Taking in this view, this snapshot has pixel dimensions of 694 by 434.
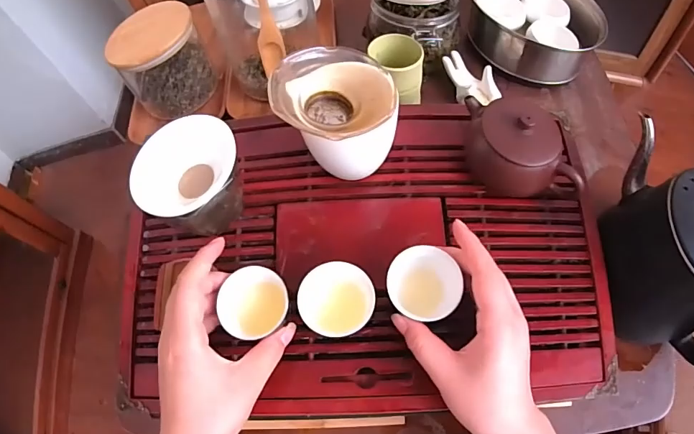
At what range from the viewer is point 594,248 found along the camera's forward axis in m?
0.343

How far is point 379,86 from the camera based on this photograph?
318 millimetres

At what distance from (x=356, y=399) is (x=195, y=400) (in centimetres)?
12.3

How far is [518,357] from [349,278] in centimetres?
13.5

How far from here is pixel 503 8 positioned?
471 mm

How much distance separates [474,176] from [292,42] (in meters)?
0.285

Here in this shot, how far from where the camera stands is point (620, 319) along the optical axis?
35.6 centimetres

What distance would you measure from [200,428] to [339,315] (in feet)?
0.426

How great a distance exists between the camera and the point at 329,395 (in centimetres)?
31.3

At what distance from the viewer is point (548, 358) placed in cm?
30.8

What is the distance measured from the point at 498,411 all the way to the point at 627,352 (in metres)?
0.202

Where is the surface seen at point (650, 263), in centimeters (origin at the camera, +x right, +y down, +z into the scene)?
(28.4, 2.5, 34.4)

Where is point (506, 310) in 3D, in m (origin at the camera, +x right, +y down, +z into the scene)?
(0.101, 0.055, 0.262)

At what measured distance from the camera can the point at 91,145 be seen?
1244mm

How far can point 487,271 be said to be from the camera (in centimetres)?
27.3

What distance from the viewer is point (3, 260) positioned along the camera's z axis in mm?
1313

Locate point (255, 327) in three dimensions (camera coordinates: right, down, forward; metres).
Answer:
(-0.064, 0.076, 0.296)
